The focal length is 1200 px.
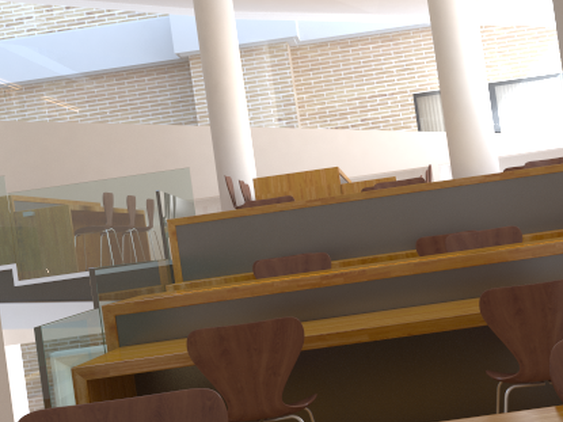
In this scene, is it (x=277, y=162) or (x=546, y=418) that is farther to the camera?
(x=277, y=162)

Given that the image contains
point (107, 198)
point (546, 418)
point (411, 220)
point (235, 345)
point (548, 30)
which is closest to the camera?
point (546, 418)

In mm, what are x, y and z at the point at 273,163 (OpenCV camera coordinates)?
(-95, -585, 14879)

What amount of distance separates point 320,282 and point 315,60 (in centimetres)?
1039

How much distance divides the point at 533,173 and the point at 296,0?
22.5 ft

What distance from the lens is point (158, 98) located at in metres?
15.3

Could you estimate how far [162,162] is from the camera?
15.0 m

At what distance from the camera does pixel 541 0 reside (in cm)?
1361

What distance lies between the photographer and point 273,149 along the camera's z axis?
14.9m

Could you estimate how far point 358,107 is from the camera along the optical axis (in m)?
15.0

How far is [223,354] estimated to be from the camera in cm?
397

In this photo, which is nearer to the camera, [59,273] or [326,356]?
[326,356]

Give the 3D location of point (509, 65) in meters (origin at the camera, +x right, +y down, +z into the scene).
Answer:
(2.85, -1.81, 14.86)

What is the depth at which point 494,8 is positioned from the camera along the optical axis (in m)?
14.2

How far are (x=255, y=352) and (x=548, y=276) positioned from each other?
4.94ft

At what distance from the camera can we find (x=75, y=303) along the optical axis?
1055cm

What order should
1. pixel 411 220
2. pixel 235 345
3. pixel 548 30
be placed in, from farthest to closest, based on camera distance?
pixel 548 30, pixel 411 220, pixel 235 345

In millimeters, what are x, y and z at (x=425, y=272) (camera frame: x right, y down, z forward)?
(590, 251, 4907)

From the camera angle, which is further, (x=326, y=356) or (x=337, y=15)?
(x=337, y=15)

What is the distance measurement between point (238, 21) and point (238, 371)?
38.1 ft

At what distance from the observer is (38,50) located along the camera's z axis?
15.4m

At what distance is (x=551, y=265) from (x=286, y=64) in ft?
34.5

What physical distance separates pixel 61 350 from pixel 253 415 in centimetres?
72
